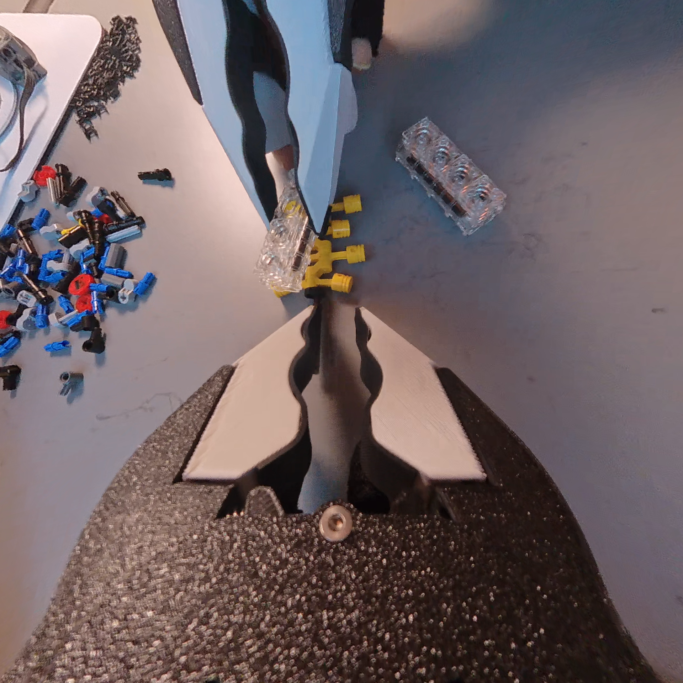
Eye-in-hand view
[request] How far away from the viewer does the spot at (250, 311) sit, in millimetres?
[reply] 171mm
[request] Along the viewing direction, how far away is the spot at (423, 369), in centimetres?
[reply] 9.6cm
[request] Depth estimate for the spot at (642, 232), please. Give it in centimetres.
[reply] 14.7cm
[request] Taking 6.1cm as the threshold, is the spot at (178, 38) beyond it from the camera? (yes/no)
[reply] Yes
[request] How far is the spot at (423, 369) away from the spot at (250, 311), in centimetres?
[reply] 11.4cm
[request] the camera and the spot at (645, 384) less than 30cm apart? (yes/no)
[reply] Yes
